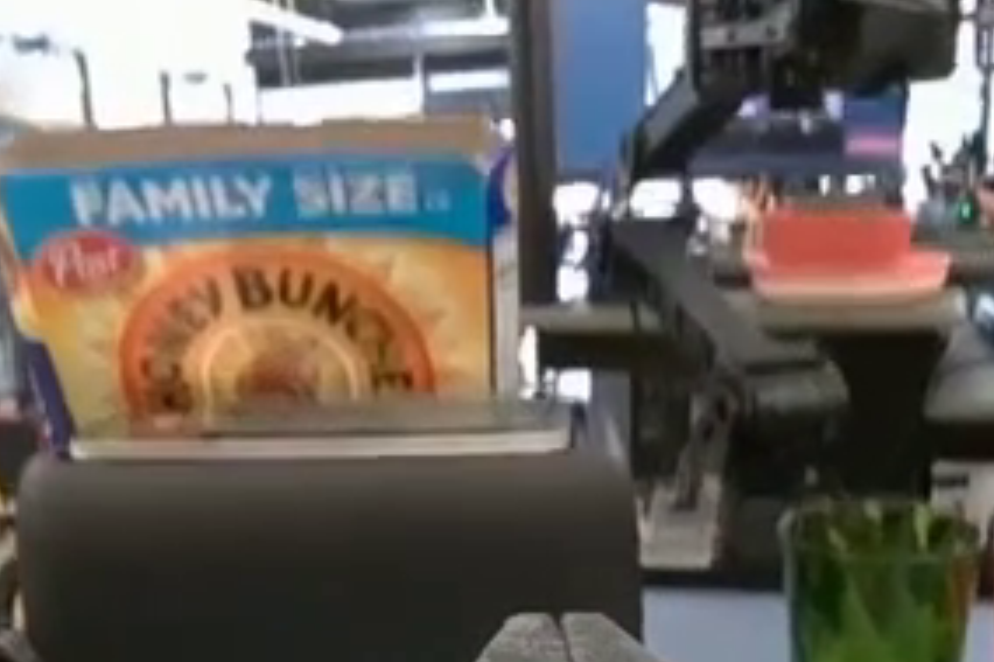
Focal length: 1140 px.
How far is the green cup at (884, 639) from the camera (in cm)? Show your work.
Real size ≈ 7.1 cm
Edge pixels: (792, 639), (964, 639)
Apparent size = 964 - 792 = 172 px
Distance = focal length * real size / apparent size = 1140 * 7.1 / 172 = 47.1 cm
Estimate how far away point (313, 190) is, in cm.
45.2
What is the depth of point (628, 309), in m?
1.129
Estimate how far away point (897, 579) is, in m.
0.470
